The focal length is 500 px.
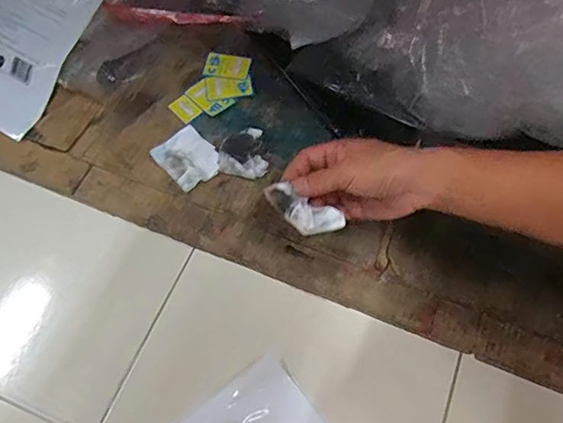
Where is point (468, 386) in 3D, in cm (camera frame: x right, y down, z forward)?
(18.8, 17.5, 50.5)

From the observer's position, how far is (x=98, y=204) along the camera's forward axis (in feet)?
1.94

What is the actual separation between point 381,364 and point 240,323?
5.89 inches

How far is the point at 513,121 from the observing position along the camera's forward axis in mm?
546

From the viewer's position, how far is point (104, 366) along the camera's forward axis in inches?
19.90

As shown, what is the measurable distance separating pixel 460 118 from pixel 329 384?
332 mm

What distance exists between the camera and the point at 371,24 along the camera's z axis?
60.2 cm

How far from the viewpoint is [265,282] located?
1.788 ft

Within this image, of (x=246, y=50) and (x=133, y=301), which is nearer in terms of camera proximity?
(x=133, y=301)

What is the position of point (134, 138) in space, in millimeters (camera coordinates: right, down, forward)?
(-181, -90, 622)

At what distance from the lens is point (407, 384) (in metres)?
0.51

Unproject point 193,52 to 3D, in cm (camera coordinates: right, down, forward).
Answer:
(-11.9, -21.5, 68.2)

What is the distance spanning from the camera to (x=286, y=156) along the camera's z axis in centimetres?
61.8

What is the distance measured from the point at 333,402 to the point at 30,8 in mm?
607

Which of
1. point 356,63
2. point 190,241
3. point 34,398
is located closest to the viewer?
point 34,398

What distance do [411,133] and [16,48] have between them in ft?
1.69

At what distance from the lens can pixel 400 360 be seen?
0.52 m

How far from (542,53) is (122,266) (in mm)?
483

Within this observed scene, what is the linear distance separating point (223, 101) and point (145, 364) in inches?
13.19

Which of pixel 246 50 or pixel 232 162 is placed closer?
pixel 232 162

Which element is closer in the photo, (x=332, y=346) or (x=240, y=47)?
(x=332, y=346)

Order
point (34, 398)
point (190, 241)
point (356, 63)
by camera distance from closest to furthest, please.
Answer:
1. point (34, 398)
2. point (190, 241)
3. point (356, 63)

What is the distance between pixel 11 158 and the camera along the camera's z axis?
61.7 cm
